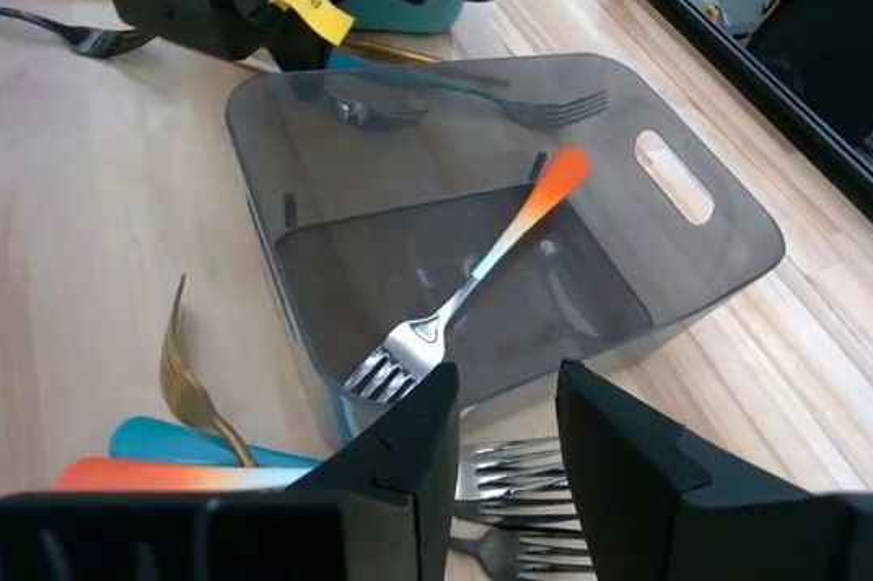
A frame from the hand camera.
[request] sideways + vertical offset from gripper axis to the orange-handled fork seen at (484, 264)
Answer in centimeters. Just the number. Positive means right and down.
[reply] -0.1, 2.3
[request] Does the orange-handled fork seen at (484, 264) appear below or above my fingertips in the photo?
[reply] above
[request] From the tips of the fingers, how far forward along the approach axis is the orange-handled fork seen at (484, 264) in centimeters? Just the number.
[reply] 14.9
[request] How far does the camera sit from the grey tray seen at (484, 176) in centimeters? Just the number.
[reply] 31.2
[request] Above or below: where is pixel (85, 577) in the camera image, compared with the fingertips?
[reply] below
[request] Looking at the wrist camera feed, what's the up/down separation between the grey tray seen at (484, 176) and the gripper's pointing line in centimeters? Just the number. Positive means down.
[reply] -0.9
